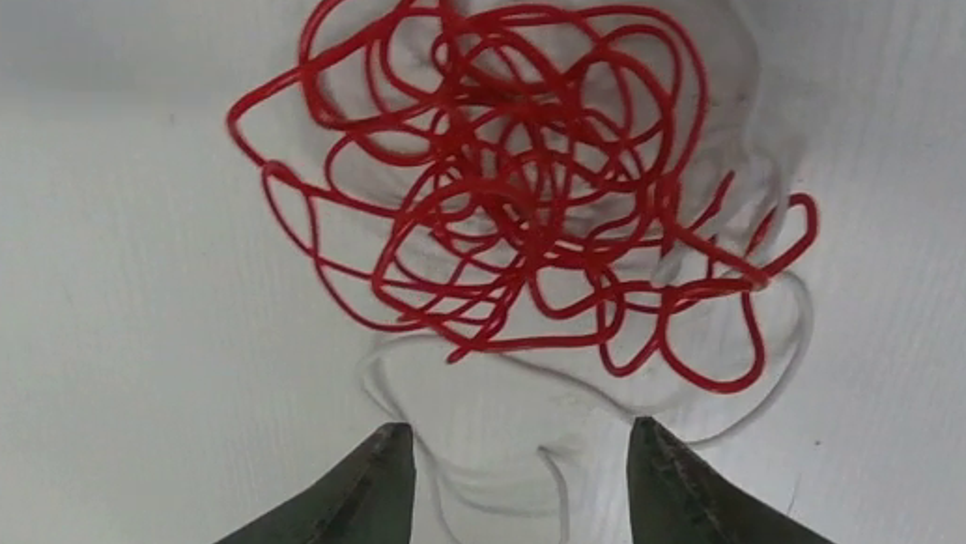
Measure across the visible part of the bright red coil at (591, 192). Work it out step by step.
Actual size ≈ 15.7 cm
Edges: (227, 120), (815, 237)
Size in pixels = √((815 − 227)² + (237 − 120)²) = 600 px
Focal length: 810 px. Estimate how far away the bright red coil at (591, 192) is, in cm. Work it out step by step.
Distance = focal length × actual size / size in pixels = 810 × 15.7 / 600 = 21.2 cm
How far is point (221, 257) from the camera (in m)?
0.24
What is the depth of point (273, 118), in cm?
21.5
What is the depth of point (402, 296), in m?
0.23
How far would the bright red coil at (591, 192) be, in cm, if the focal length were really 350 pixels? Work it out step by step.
Distance = focal length × actual size / size in pixels = 350 × 15.7 / 600 = 9.2 cm
